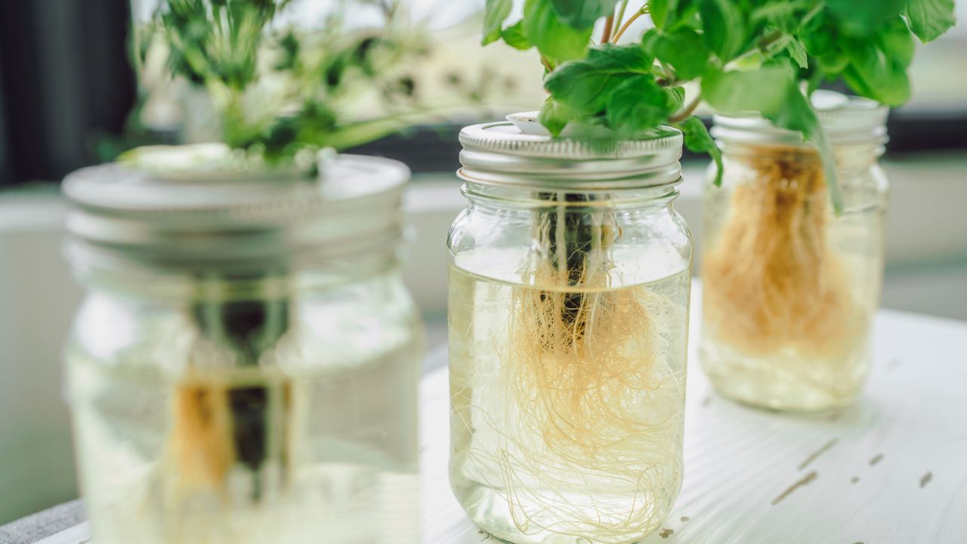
farther-by the blurred jar in background at (794, 259) vs the silver metal jar lid at (234, 216) (meters): 0.172
farther-by the spot at (485, 389) vs the spot at (716, 14) (meters): 0.054
the tan root mass at (586, 402) depth (meters): 0.364
the spot at (625, 92) depth (meters): 0.326
viewer distance to the spot at (618, 431) (meters): 0.363
